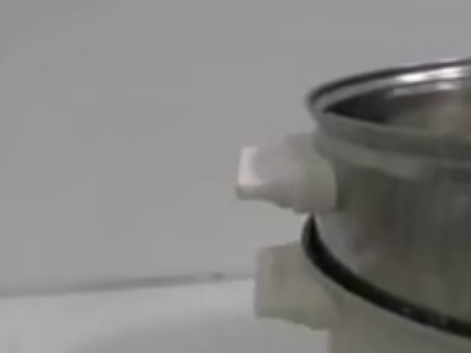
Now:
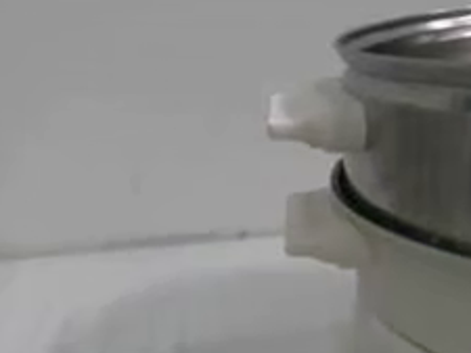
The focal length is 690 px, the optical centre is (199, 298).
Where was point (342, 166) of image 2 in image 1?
[313, 222]
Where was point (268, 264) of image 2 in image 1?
[242, 309]
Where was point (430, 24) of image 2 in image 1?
[402, 77]
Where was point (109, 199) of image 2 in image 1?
[81, 240]
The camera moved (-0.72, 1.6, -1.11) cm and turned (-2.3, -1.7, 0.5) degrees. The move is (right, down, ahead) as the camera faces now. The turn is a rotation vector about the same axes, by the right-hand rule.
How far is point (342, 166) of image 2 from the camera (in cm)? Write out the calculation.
Match in image 1: (313, 222)
Lens distortion: small
With the camera's turn undone = (313, 222) rotated by (2.3, 1.7, -0.5) degrees = (334, 192)
Shift in y = 192 − 166 = 26 px
Pixels from centre = 192 − 298 = -106 px
Depth = (focal length × move down − pixels from centre × move ahead) ÷ shift = (690 × 1.6 − (-106) × (-1.11)) ÷ 26 = (1104 − 117.66) ÷ 26 = 986.34 ÷ 26 = 37.9 cm
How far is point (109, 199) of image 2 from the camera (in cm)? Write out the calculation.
Match in image 1: (81, 240)
Lens distortion: small
With the camera's turn undone = (81, 240) rotated by (2.3, 1.7, -0.5) degrees = (101, 213)
Shift in y = 213 − 199 = 14 px
Pixels from centre = 213 − 298 = -85 px
Depth = (focal length × move down − pixels from centre × move ahead) ÷ shift = (690 × 1.6 − (-85) × (-1.11)) ÷ 14 = (1104 − 94.35) ÷ 14 = 1009.65 ÷ 14 = 72.1 cm
